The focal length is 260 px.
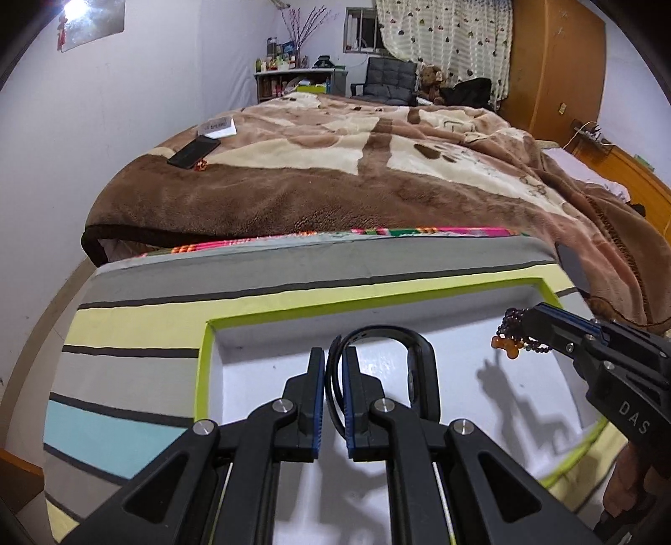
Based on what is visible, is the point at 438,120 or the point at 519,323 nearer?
the point at 519,323

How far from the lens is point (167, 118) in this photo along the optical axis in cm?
106.5

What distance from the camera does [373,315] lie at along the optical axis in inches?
6.61

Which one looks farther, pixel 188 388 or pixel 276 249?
pixel 276 249

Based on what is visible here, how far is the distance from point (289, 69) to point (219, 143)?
6.028 feet

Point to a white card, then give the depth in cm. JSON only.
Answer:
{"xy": [218, 125], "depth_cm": 61.9}

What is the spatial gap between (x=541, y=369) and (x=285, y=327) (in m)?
0.21

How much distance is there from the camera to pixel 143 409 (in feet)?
0.42

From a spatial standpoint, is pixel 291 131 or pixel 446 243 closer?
pixel 446 243

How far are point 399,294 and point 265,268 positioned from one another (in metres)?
0.12

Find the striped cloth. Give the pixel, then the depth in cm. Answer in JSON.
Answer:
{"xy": [126, 377], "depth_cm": 14.1}

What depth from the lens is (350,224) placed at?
0.37 m

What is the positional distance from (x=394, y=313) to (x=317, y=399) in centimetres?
10.3

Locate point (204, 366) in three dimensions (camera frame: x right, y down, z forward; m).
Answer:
(-0.072, 0.044, 0.128)

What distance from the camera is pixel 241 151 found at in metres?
0.56

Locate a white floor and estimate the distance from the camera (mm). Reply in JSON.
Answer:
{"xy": [264, 370], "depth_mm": 158}

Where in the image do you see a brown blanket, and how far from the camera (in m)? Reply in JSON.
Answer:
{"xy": [356, 167], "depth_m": 0.517}

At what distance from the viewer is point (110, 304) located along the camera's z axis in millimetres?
183

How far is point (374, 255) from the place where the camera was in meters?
0.23

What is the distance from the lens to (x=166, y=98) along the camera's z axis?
979 mm

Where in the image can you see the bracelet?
(509, 339)

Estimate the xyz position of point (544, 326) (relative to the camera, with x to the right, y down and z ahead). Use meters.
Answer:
(0.123, 0.022, 0.110)

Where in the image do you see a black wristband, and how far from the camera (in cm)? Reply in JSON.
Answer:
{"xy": [423, 369], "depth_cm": 11.7}
